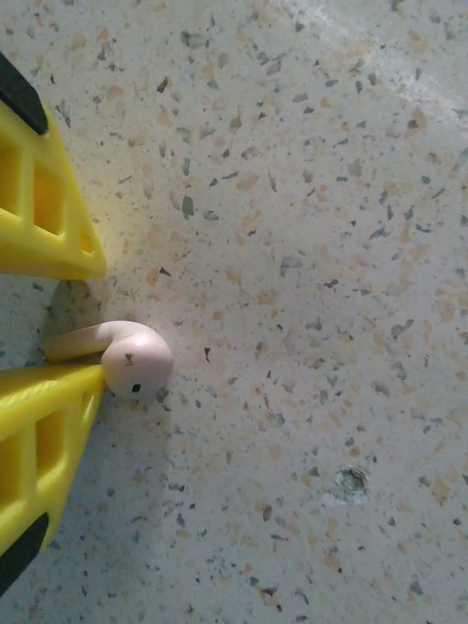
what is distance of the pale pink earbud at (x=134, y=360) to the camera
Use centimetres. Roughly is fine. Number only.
8
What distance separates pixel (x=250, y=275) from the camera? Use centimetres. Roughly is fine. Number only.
9
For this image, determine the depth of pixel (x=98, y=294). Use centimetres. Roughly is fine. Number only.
9
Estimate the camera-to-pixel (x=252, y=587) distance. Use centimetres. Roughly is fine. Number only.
9
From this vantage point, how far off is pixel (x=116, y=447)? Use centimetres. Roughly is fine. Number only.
9
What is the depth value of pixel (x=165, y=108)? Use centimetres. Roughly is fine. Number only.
9
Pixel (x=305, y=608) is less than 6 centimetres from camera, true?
nope
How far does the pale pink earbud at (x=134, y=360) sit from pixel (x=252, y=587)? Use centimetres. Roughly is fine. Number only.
6
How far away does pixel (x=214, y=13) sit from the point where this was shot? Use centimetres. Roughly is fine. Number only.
9
